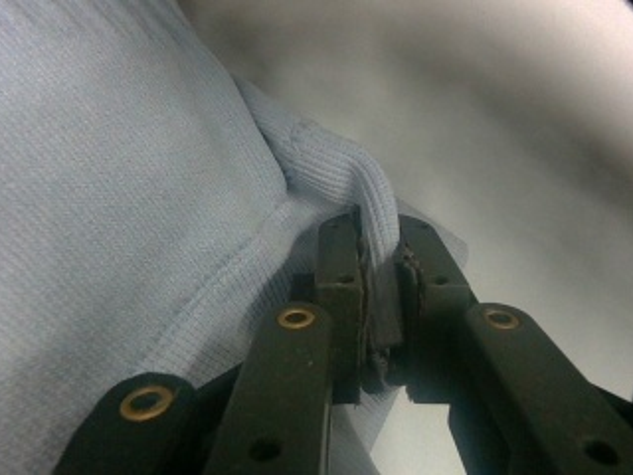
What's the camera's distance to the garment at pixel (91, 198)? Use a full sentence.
From where the picture was taken, the garment at pixel (91, 198) is about 9.3 centimeters away.
